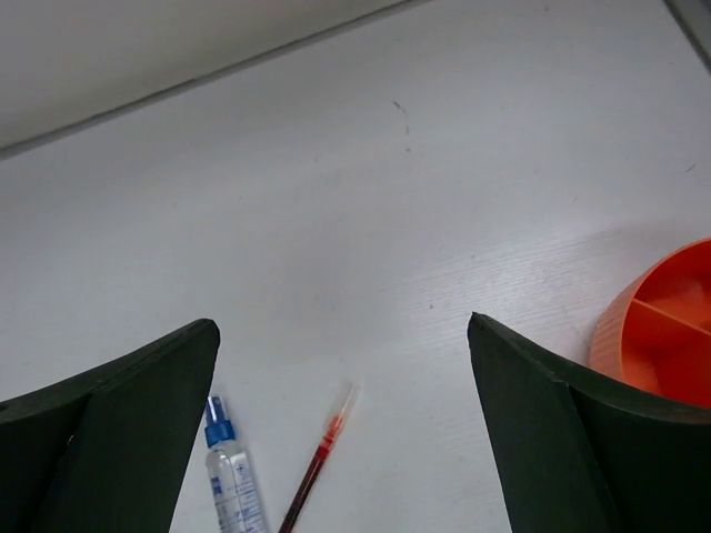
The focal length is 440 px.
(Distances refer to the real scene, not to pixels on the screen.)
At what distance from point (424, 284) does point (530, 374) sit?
0.277 meters

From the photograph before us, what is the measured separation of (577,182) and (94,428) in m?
0.386

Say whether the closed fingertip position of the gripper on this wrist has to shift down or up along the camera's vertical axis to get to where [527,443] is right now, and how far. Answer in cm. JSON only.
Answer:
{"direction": "down", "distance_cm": 2.0}

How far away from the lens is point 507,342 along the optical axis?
0.114 metres

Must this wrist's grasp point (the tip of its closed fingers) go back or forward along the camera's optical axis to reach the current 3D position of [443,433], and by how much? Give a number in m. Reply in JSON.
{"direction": "forward", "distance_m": 0.185}

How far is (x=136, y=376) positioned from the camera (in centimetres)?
9.5

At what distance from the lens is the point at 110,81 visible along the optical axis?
1.659 feet

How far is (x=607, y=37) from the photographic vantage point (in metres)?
0.405

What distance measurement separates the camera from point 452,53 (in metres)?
0.437

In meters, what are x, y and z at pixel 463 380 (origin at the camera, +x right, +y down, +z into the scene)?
(0.083, 0.086, 0.342)

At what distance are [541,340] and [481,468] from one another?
10.6 cm

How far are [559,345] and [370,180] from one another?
0.217 m

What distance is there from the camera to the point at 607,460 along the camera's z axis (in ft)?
0.220

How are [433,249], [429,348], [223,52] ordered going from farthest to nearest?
[223,52] > [433,249] > [429,348]

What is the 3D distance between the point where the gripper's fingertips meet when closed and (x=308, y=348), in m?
0.238

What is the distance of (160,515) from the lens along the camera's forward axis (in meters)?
0.106

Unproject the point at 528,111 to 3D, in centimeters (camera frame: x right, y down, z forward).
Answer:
(15.6, -14.5, 40.0)

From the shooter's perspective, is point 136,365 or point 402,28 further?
point 402,28

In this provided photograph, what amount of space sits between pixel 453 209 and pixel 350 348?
5.93 inches

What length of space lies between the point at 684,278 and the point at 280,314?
1.026 feet

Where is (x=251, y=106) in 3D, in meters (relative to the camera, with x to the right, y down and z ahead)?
(-0.116, -0.179, 0.477)

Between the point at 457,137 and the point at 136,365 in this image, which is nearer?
the point at 136,365

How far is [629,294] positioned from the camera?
25.1 centimetres

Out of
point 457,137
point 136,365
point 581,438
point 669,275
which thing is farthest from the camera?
point 457,137

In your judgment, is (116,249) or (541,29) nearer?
(541,29)

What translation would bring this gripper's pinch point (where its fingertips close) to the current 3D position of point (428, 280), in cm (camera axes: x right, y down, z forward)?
(6.5, -1.0, 22.4)

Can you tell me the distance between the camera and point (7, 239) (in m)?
0.501
